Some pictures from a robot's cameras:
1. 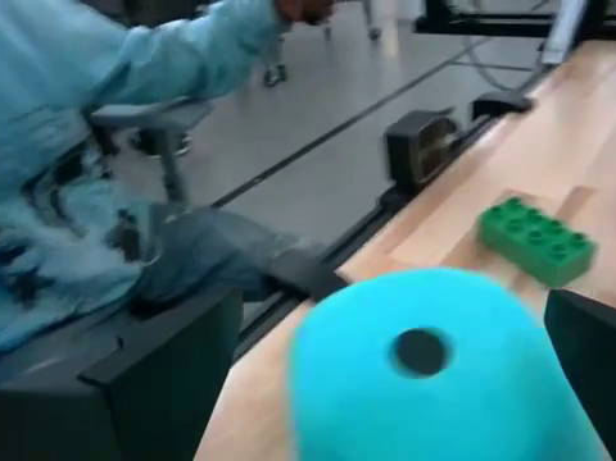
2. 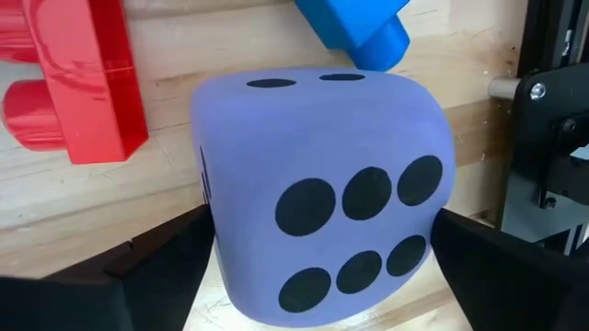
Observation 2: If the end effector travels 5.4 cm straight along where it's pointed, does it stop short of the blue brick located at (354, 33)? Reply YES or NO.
NO.
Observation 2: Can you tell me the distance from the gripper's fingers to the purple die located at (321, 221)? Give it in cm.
Approximately 2.6 cm.
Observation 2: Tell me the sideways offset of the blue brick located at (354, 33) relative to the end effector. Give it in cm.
Right: 1.4 cm.
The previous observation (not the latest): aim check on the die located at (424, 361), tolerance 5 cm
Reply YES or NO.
YES.
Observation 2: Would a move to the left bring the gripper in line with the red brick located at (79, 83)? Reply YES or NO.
YES.
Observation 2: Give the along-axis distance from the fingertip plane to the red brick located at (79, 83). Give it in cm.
Approximately 0.6 cm.
